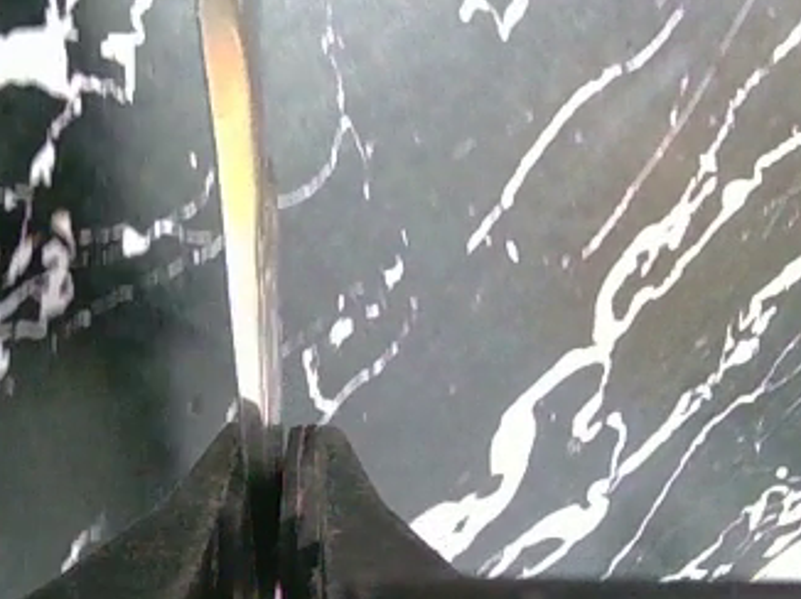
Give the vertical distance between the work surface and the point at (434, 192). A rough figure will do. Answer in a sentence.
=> It's 0 centimeters up.
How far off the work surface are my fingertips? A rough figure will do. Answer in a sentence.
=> The tips are 2 centimeters up.
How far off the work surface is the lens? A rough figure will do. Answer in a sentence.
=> It's 12 centimeters up.
